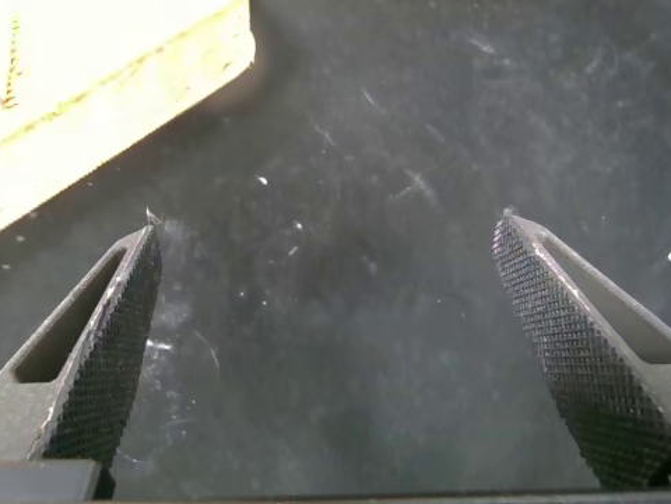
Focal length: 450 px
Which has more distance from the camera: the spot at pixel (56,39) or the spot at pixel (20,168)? The spot at pixel (56,39).
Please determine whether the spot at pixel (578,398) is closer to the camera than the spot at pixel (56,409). No.
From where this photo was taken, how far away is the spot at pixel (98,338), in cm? About 8.4 centimetres.
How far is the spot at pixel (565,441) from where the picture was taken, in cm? About 25.5 centimetres.
